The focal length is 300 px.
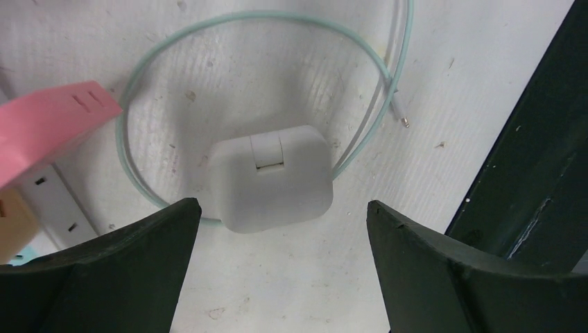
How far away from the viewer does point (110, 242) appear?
0.088 metres

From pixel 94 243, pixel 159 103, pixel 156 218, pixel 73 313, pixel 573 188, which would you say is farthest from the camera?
pixel 573 188

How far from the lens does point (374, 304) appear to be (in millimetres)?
238

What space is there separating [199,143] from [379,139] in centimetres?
10.8

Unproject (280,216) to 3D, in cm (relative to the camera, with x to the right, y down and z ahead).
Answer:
(-0.7, 2.6, 16.8)

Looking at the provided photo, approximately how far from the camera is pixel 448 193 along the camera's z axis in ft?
0.686

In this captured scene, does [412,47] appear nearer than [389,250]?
No

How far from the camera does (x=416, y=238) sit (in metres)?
0.093

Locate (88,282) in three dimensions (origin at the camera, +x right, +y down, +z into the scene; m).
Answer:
(-0.048, 0.026, 0.070)

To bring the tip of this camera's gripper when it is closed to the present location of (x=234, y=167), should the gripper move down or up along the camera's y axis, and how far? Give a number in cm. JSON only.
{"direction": "up", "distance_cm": 1.8}

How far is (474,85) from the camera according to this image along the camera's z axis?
182 millimetres

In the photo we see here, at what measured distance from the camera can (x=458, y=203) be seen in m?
0.214

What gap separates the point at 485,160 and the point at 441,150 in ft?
0.126

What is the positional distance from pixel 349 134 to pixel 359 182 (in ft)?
0.111

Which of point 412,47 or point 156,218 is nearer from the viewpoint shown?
point 156,218

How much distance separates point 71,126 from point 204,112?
0.076 meters

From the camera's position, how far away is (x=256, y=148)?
0.153 meters

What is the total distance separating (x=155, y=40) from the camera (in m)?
0.148

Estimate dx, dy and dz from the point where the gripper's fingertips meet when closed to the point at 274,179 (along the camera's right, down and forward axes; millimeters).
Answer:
(-4, -12, 8)

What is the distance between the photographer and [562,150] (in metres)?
0.208

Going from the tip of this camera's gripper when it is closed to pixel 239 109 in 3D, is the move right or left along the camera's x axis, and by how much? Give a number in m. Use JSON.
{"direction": "left", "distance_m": 0.024}

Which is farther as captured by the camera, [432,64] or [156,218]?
[432,64]

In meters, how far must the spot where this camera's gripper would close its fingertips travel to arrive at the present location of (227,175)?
0.032

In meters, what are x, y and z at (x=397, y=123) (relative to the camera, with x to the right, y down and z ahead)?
(0.065, -0.029, 0.183)

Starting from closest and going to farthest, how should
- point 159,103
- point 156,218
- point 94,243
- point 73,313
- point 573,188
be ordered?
1. point 73,313
2. point 94,243
3. point 156,218
4. point 159,103
5. point 573,188

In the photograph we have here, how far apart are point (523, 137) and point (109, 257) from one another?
0.242 meters

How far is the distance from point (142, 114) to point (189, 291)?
12.3 centimetres
